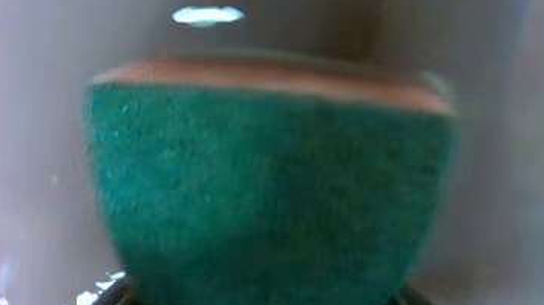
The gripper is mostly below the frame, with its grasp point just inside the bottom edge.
Operator: For alignment with the green sponge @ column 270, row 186, how should the TCP move sideways and vertically in the tool frame (centimetres)?
Robot: 0.2 cm right and 3.1 cm up.
